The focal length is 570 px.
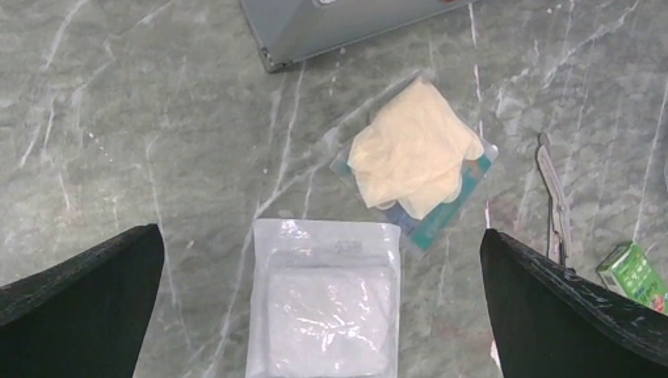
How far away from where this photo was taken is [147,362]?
0.323m

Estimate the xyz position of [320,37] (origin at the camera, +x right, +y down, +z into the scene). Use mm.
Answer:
(-7, -87, 325)

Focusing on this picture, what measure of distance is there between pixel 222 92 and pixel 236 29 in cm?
4.1

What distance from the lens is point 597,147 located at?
43.1 cm

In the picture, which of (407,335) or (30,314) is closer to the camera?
(30,314)

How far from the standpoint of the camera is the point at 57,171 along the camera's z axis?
315 millimetres

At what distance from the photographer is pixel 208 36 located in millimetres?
346

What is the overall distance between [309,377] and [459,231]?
14.0 centimetres

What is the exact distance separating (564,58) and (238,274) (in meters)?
0.292

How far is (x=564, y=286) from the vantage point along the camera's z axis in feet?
0.330

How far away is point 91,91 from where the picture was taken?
1.060ft

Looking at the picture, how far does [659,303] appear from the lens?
419 millimetres

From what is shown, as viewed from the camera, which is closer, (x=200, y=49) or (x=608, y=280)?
(x=200, y=49)

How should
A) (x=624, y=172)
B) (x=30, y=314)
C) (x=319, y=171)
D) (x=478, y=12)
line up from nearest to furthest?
1. (x=30, y=314)
2. (x=319, y=171)
3. (x=478, y=12)
4. (x=624, y=172)

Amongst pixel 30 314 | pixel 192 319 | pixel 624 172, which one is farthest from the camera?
pixel 624 172

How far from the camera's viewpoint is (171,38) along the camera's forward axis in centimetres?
33.9

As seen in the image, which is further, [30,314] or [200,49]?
[200,49]

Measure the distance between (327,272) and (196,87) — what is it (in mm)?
138

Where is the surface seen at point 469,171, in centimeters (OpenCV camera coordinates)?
(9.3, -1.2, 39.1)

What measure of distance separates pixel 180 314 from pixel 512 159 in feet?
0.816

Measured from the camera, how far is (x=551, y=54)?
423mm

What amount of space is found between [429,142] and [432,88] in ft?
0.120

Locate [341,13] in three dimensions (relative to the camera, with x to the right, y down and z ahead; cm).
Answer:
(0.4, -9.0, 28.8)
